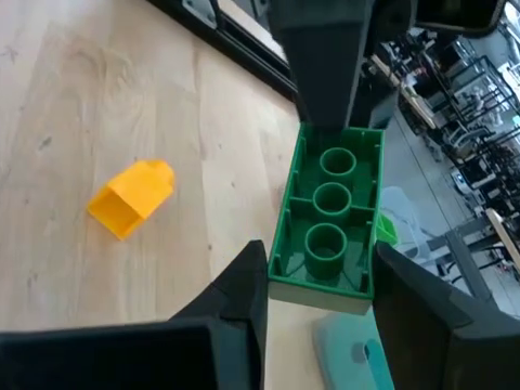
- From the camera, how far is the yellow brick at (132, 195)? Measure in mm. No need to be exact.
- Approximately 215 mm
- What's the minimum gripper opening that fits around the yellow brick at (132, 195)? Measure in mm. No need to be exact.
- Approximately 31 mm
- What's the biggest dimension of the yellow brick at (132, 195)? Measure in mm. No need to be exact.
- Approximately 59 mm
